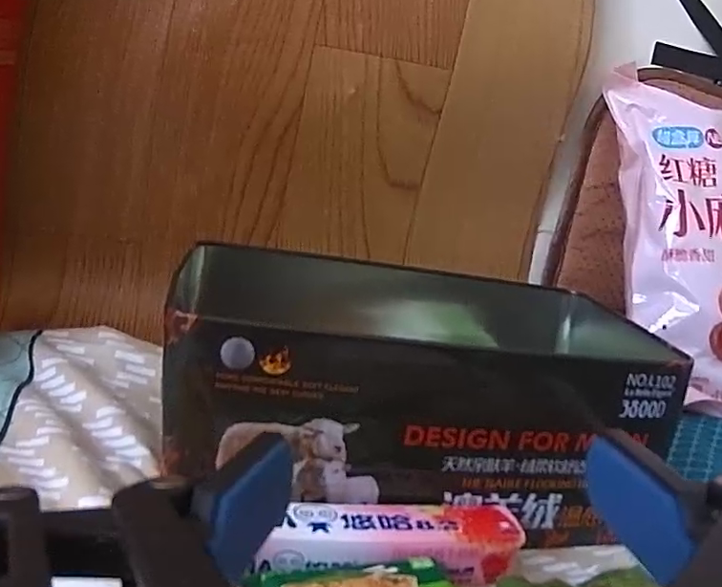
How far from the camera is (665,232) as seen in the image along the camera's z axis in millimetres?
423

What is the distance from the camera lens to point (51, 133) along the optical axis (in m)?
0.398

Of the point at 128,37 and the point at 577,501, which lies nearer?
the point at 577,501

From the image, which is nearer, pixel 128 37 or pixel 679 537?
pixel 679 537

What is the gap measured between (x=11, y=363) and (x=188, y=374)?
0.555 feet

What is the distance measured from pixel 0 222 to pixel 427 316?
261 millimetres

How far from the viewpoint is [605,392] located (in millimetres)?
253

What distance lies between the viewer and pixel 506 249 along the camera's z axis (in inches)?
19.64

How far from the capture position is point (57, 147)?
40.1 cm

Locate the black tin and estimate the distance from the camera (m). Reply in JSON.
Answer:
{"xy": [425, 388], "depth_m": 0.241}

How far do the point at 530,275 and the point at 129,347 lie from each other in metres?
0.290

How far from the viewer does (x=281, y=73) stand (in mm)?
415

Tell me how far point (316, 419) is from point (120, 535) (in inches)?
5.92

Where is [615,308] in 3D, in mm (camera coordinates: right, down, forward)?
(183, 11, 490)

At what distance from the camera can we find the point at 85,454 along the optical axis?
0.881 feet

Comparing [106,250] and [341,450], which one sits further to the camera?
[106,250]

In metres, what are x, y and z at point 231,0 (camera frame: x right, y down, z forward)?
(-0.080, -0.172, 0.394)

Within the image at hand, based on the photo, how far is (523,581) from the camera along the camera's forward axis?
0.733 feet
